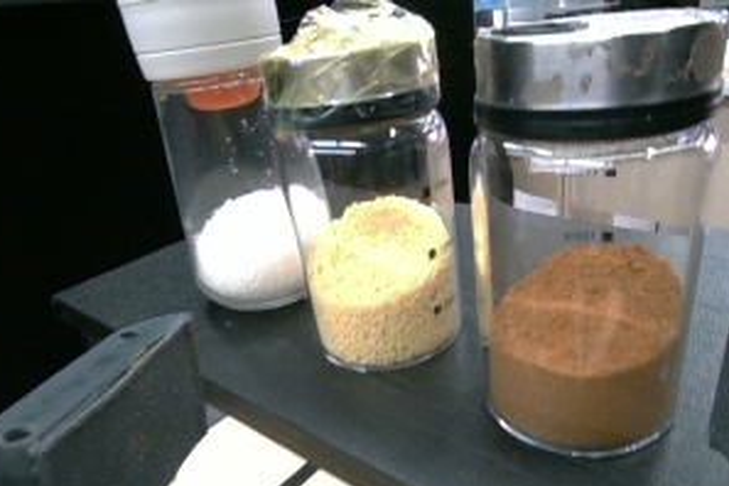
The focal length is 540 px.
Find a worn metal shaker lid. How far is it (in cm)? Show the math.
Position in the image: (612, 74)
Opposite edges: (476, 80), (719, 69)
Size in pixels = √((719 - 476)² + (80 - 69)²) = 243 px
Physical size ≈ 4.9 cm
Depth = focal length × physical size / size in pixels = 540 × 4.9 / 243 = 10.9 cm
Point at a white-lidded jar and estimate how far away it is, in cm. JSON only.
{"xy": [200, 40], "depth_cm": 19.0}
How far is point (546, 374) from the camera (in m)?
0.137
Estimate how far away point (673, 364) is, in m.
0.139
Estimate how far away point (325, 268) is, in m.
0.182
